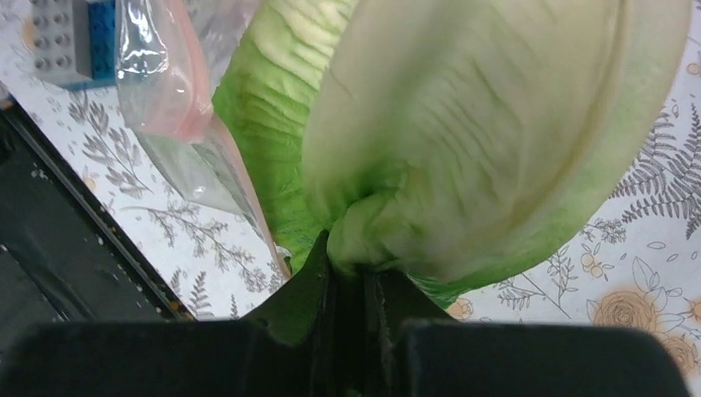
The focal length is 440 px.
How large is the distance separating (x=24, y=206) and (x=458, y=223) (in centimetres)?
38.0

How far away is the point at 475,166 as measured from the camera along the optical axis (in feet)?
0.32

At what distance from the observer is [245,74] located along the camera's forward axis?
0.11m

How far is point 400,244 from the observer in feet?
0.34

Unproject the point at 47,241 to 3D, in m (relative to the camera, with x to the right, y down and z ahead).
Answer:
(-0.241, 0.034, 0.347)

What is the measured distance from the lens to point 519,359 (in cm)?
3.1

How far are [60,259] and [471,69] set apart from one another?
36.8 cm

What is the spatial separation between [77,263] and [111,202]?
55mm

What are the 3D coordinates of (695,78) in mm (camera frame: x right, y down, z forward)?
(252, -88, 311)

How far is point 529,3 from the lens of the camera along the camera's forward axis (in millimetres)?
80

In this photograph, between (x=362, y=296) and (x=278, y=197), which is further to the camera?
(x=278, y=197)

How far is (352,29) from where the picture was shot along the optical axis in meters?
0.10

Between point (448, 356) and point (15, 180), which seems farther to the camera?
point (15, 180)

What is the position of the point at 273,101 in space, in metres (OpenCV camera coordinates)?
(-0.020, -0.025, 0.113)

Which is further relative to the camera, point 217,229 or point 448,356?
point 217,229

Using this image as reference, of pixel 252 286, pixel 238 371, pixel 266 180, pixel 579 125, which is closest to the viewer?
pixel 238 371

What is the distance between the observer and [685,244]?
30.7cm

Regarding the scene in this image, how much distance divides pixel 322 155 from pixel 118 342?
0.253ft

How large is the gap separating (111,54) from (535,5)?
0.34 m

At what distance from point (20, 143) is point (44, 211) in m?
0.06

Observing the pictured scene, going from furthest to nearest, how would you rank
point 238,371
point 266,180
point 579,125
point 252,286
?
point 252,286 > point 266,180 > point 579,125 > point 238,371

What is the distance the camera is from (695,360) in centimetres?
30.3

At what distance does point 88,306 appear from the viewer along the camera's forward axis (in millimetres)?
341
